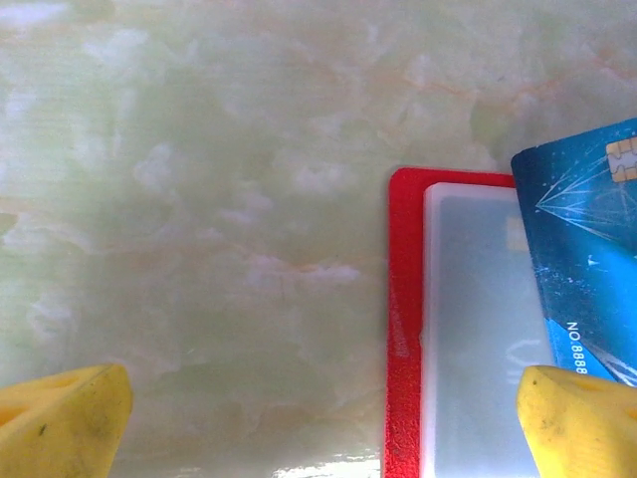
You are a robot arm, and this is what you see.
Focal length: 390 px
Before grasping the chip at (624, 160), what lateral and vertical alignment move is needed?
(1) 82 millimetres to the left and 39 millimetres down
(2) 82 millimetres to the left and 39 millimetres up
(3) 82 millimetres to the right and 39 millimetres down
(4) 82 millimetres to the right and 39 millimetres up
4
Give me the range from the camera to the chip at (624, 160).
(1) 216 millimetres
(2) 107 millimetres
2
